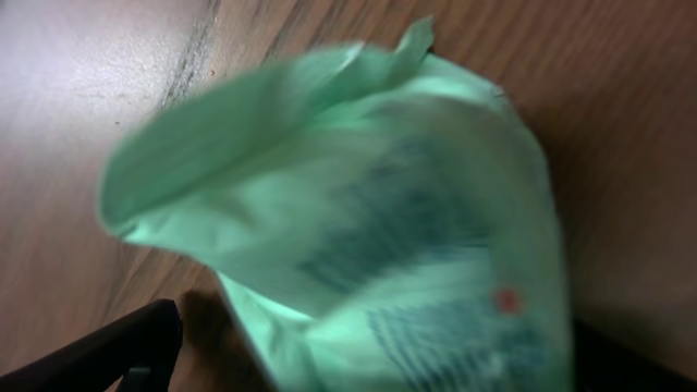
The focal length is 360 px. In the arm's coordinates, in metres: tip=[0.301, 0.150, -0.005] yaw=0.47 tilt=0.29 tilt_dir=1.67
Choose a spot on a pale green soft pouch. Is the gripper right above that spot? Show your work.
Pale green soft pouch: at (376, 211)
Spot straight below the gripper: (344, 306)
Offset right in the image ≈ 0.005 m
Offset up in the image ≈ 0.034 m
Image right, in the arm's axes = (cos(yaw), sin(yaw)) = (cos(0.47), sin(0.47)) = (0.892, 0.453)
Image up, in the arm's axes = (-sin(yaw), cos(yaw)) = (-0.453, 0.892)
Move = offset right × image right + offset up × image up = 0.005 × (0.892, 0.453) + 0.034 × (-0.453, 0.892) = (-0.011, 0.033) m
Goal = tip + move = (0.301, 0.150) + (-0.011, 0.033) = (0.290, 0.183) m
Distance to move = √((-0.011)² + 0.033²) = 0.035 m
Lined up (within 0.02 m)? 0.035 ≥ 0.02, so no
